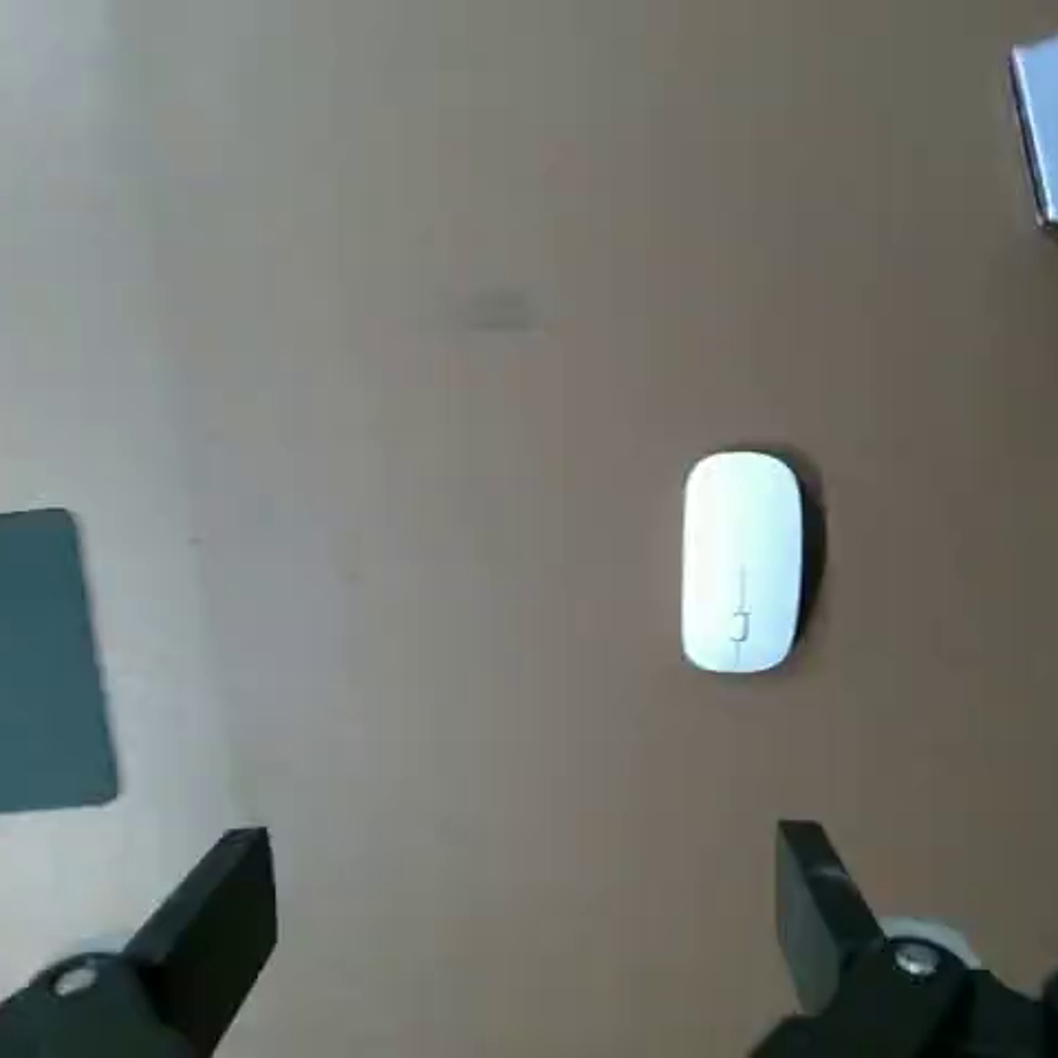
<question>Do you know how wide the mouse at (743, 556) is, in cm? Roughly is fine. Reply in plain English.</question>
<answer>Edge to edge, the mouse at (743, 556) spans 6cm.</answer>
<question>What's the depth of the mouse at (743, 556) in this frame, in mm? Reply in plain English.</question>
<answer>Along the camera's viewing axis, the mouse at (743, 556) is 418mm out.</answer>
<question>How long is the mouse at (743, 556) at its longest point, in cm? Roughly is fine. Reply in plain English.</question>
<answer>Measured end to end, the mouse at (743, 556) is approximately 11cm.</answer>
